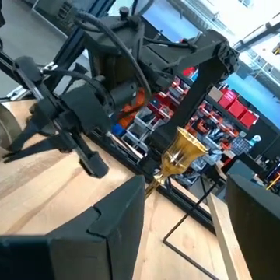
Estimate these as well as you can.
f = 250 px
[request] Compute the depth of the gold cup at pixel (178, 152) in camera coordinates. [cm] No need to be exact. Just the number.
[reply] 20
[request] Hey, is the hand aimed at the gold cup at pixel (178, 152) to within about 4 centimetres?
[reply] Yes.
